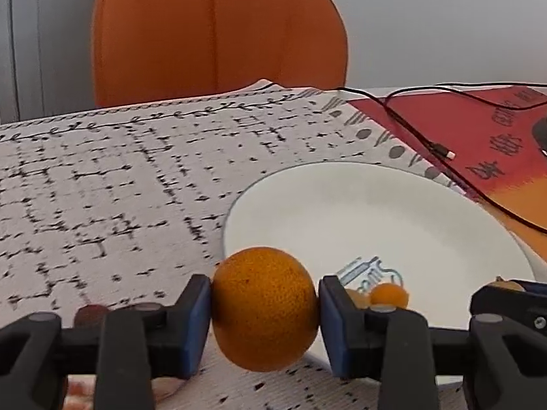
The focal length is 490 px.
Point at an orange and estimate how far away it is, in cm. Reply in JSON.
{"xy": [263, 294], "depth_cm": 14.3}
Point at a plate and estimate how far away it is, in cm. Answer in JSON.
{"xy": [361, 223], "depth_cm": 36.0}
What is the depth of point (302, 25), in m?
0.855
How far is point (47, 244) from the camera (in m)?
0.306
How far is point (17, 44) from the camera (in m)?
1.455
